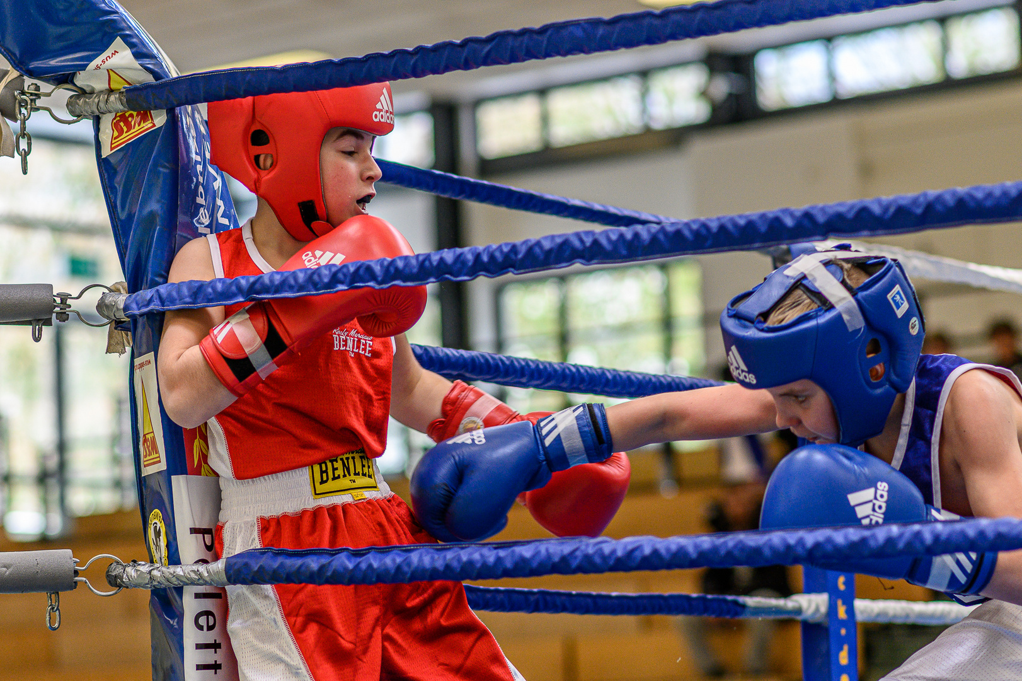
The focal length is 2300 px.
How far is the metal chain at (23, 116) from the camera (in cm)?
295.4
